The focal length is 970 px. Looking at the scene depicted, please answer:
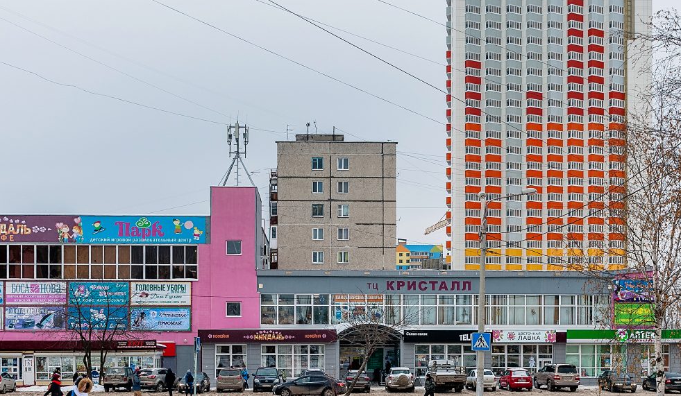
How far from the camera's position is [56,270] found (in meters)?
64.7

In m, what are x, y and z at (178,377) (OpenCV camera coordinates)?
(-10.34, 11.44, 61.66)

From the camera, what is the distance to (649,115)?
26.0 m

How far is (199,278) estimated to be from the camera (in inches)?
2565

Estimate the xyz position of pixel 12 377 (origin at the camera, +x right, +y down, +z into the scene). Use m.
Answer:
(-20.02, 10.96, 58.88)

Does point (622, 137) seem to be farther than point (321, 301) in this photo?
No

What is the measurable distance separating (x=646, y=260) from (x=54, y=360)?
45.0 meters

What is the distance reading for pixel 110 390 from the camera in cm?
5529

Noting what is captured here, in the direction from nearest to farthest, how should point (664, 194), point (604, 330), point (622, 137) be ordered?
1. point (664, 194)
2. point (622, 137)
3. point (604, 330)

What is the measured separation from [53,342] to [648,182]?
48363 millimetres

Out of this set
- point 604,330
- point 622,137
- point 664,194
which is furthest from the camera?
point 604,330

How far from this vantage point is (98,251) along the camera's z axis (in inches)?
2566

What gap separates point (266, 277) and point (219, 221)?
504 centimetres

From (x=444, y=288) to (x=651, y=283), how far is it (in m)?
42.6

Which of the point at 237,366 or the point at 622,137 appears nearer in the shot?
the point at 622,137

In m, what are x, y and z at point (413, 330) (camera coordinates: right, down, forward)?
(4.81, 8.77, 64.42)

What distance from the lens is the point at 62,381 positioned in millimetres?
60518

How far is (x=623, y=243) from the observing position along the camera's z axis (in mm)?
26491

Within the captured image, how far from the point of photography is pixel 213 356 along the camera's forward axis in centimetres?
6355

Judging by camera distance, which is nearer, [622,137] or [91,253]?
[622,137]

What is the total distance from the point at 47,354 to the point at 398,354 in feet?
75.9

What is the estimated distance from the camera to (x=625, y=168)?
25.6 meters

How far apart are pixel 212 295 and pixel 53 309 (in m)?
10.5
